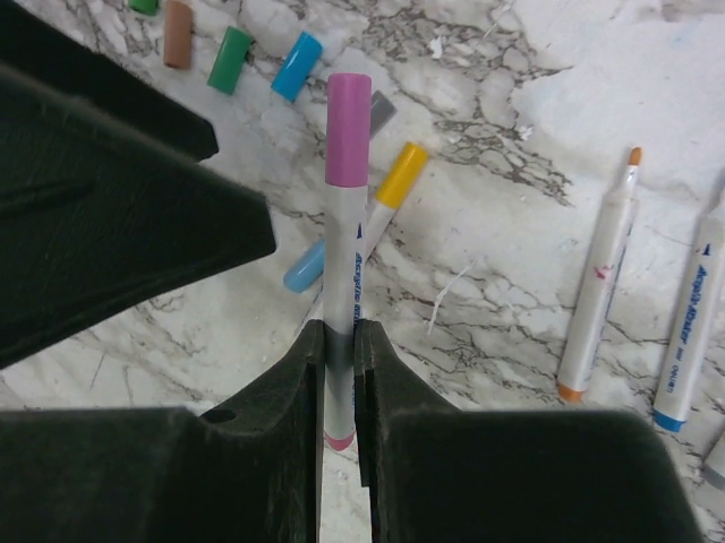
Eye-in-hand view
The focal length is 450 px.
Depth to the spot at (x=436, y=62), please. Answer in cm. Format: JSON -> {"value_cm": 20.1}
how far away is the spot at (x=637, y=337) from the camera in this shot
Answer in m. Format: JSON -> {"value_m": 0.198}
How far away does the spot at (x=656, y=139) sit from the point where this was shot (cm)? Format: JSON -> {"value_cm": 18.5}
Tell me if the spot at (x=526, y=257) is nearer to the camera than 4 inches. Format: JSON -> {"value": false}
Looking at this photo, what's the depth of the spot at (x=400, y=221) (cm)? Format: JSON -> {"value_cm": 21.7}
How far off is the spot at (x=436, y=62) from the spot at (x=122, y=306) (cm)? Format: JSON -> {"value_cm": 17.4}
